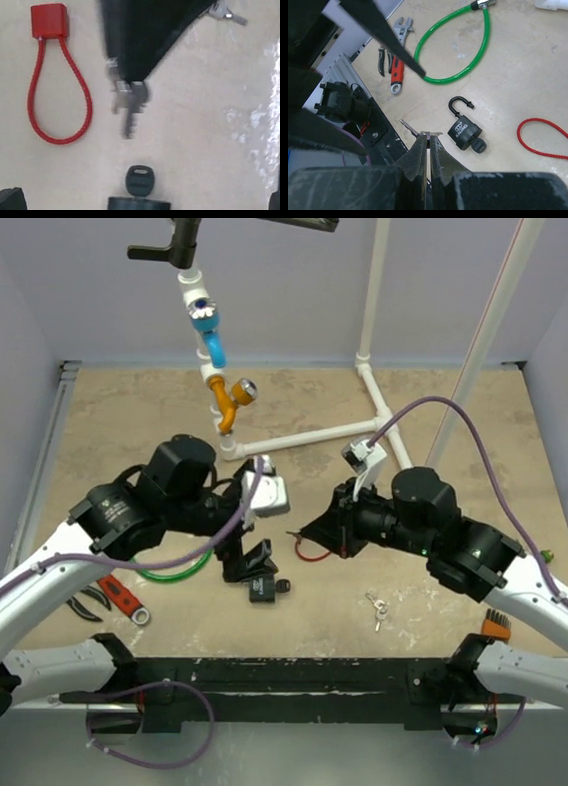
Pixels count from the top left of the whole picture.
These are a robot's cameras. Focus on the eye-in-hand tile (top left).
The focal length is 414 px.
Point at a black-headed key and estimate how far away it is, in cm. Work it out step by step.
Location: (139, 178)
Endpoints: (140, 165), (140, 196)
Size in pixels = 196 − 165 = 31 px
Actual size ≈ 2.9 cm
Distance = focal length × actual size / size in pixels = 414 × 2.9 / 31 = 38.7 cm
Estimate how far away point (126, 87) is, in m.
0.150
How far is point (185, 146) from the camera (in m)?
0.401
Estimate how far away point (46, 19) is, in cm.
39.8
